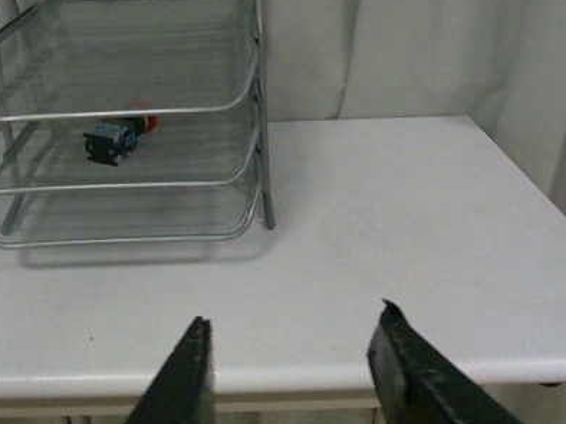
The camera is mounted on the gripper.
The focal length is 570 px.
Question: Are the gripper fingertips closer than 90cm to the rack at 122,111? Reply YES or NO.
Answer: YES

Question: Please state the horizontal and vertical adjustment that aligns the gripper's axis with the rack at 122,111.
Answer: left by 9.2cm, down by 10.9cm

